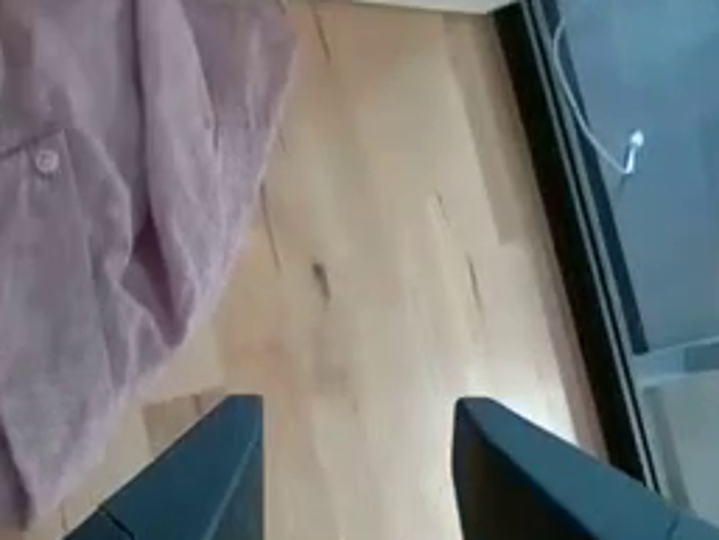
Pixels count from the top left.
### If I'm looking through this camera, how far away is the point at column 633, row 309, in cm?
229.4cm

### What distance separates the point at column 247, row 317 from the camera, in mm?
410mm

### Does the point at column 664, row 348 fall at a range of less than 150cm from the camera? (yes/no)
no

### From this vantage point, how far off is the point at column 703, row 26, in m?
2.975m

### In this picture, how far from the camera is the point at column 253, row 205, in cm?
41.7cm

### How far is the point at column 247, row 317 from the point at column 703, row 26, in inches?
114.7in

